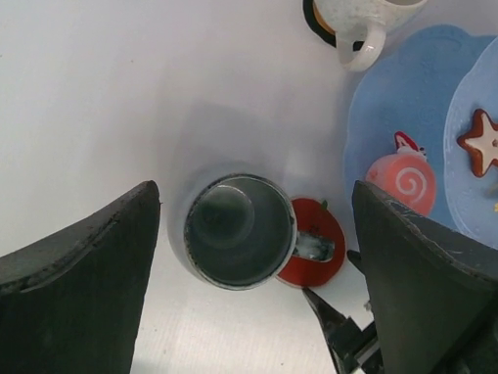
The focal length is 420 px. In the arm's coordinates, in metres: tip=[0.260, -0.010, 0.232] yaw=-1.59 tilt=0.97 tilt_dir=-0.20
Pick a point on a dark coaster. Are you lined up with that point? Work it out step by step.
Dark coaster: at (320, 28)
Spot straight below the gripper: (193, 176)
Offset right in the picture ≈ 0.118 m
Offset up in the picture ≈ 0.139 m
Picture right, in the arm's axes = (cos(yaw), sin(yaw)) = (cos(-1.59), sin(-1.59)) = (-0.019, -1.000)
Picture up, in the arm's axes = (-sin(yaw), cos(yaw)) = (1.000, -0.019)
Move = offset right × picture right + offset up × picture up = 0.118 × (-0.019, -1.000) + 0.139 × (1.000, -0.019) = (0.137, -0.121) m
New position = tip + move = (0.260, -0.010) + (0.137, -0.121) = (0.397, -0.131) m
Length of the move = √(0.137² + (-0.121)²) = 0.183 m
Lined up (within 0.02 m)? 0.183 ≥ 0.02, so no
